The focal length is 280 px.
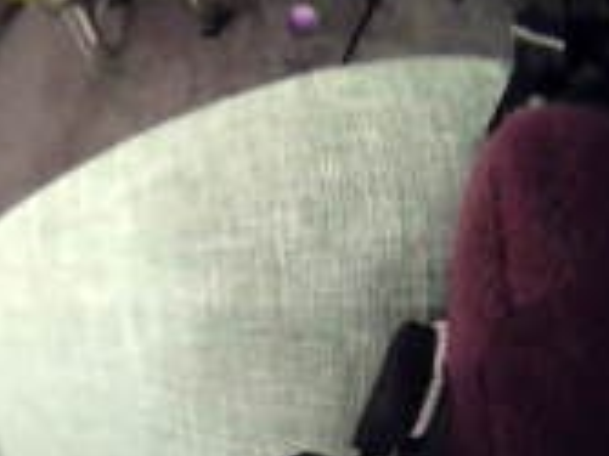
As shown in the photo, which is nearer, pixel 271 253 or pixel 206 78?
pixel 271 253

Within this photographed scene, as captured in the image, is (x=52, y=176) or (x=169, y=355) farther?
(x=52, y=176)

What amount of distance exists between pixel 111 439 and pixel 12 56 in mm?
2425

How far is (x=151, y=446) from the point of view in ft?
0.296

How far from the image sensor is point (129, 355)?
9.4 centimetres

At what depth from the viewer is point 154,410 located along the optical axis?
91 mm

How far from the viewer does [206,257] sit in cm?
9.4

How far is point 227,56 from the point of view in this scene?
840 mm

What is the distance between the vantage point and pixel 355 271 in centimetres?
8.8

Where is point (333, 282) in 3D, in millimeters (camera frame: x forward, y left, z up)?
(89, -9, -16)

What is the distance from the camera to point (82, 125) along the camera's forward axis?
915 millimetres

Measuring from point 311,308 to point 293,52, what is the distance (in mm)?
902

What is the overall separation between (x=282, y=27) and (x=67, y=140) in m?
0.986

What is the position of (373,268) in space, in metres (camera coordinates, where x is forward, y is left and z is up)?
(0.088, -0.021, -0.011)

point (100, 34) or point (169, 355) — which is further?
point (100, 34)

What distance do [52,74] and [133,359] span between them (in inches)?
66.46

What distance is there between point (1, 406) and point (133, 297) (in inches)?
7.66

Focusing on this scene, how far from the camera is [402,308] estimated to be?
0.281ft

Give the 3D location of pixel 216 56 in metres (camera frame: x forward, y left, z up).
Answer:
(0.845, 0.228, 0.571)

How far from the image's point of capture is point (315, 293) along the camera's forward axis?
89 mm

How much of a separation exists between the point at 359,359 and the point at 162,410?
8.0 centimetres
